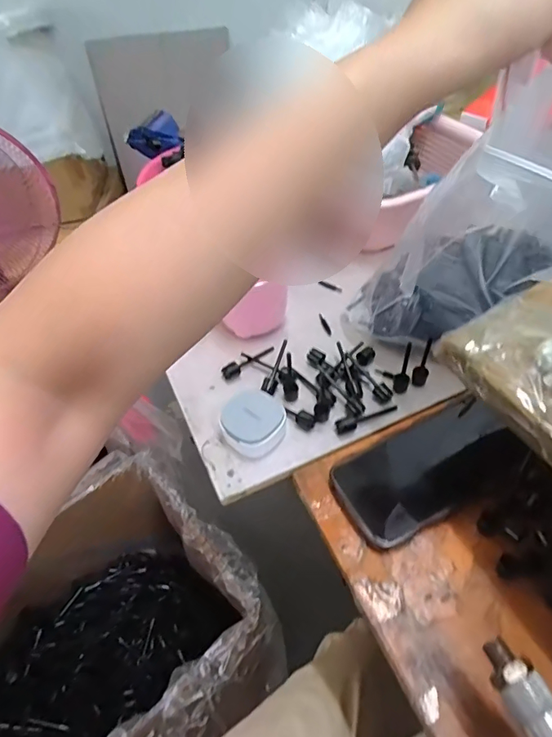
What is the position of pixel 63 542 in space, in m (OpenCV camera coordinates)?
(-0.332, 0.272, 0.726)

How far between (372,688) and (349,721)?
0.04 m

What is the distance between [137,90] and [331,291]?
1027 millimetres

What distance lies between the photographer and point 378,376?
468 millimetres

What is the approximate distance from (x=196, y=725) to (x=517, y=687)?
0.42 m

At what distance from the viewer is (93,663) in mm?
718

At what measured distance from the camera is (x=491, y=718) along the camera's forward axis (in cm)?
28.6

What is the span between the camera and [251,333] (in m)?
0.51

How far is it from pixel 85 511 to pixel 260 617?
322mm

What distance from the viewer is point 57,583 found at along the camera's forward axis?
76.5 cm

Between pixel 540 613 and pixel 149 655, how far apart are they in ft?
2.15

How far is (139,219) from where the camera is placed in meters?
0.18

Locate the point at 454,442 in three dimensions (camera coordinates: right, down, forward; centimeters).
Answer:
(18.9, 7.8, 49.3)

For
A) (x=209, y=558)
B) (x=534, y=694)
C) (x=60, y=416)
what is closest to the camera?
(x=60, y=416)

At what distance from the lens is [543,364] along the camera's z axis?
272 millimetres

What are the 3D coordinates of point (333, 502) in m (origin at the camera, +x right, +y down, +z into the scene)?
(0.047, 0.110, 0.382)

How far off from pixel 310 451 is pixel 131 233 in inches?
11.17

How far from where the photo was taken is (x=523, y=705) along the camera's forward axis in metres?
0.23

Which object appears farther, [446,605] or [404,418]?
[404,418]

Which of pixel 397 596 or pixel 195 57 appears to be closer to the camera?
pixel 397 596

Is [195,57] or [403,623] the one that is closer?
[403,623]

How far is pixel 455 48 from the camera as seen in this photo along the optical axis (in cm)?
19.0

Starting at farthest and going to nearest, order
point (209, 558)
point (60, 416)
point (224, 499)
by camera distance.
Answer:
point (209, 558)
point (224, 499)
point (60, 416)
